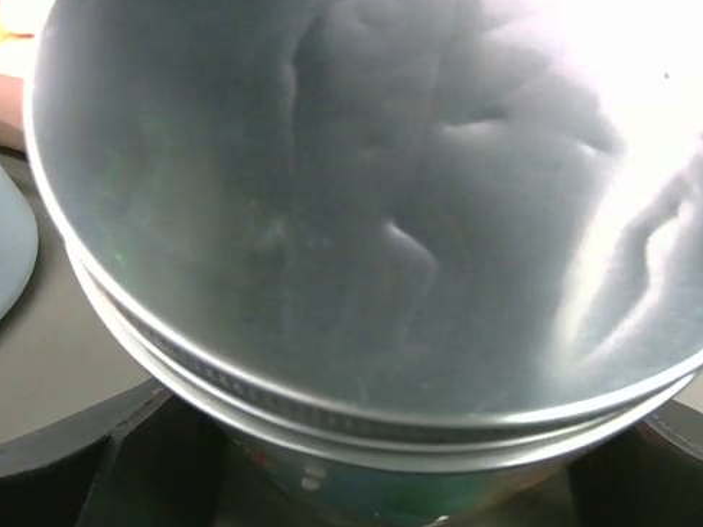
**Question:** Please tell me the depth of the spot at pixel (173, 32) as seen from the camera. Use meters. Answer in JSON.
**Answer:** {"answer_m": 0.070}

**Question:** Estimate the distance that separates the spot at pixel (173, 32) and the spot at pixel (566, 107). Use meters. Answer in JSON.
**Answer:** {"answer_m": 0.047}

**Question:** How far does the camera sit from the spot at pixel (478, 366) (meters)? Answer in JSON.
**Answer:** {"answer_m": 0.052}

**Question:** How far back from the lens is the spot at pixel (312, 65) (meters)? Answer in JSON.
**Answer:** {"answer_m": 0.067}

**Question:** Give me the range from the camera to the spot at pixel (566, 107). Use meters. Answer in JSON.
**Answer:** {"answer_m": 0.062}

